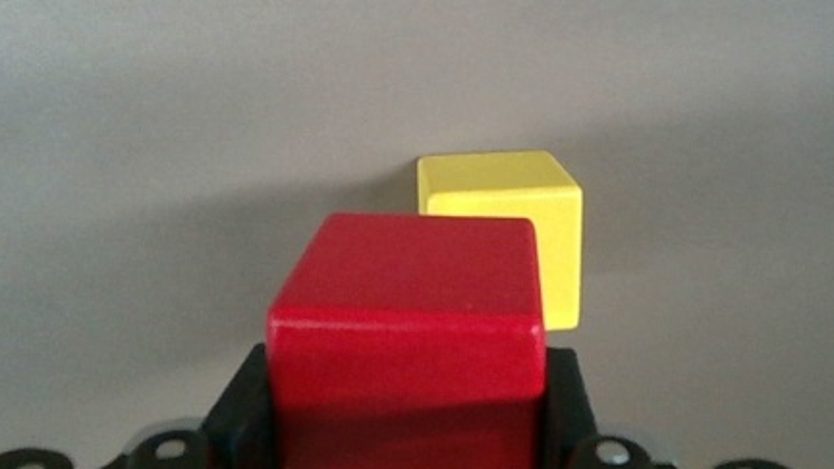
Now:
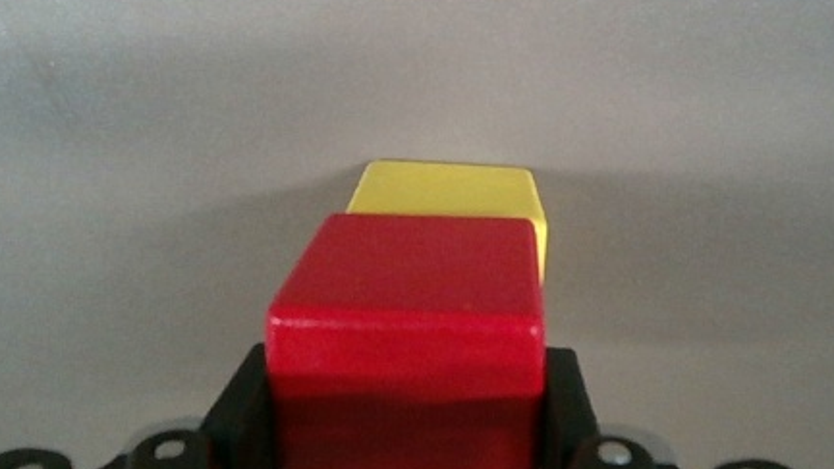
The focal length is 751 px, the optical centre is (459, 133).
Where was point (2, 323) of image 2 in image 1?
[109, 330]
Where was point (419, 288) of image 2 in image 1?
moved
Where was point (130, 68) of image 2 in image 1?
[212, 100]
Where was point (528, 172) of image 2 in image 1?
[547, 152]
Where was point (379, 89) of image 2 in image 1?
[423, 98]
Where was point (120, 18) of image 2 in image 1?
[201, 59]
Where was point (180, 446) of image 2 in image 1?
on the gripper
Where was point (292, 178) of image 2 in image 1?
[355, 178]
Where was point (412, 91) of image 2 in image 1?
[450, 98]
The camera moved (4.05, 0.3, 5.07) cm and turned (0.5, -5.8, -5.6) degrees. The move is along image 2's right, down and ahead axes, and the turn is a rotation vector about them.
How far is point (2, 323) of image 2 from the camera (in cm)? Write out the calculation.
Same point in image 1: (109, 330)
Lens distortion: small
Without the rotation = (109, 330) rotated by (-0.5, 5.8, 5.6) degrees = (180, 299)
Shift in x = 180 - 2 = 178 px
Pixels from centre = 180 - 459 = -279 px
Depth = (focal length · move right - pixels from centre · move ahead) / shift = (751 · 4.05 - (-279) · 5.07) / 178 = (3041.55 - (-1414.53)) / 178 = 4456.08 / 178 = 25.0 cm
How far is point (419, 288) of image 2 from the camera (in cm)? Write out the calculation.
Same point in image 1: it moved, so can't triangulate
Estimated depth ≈ 14.4 cm
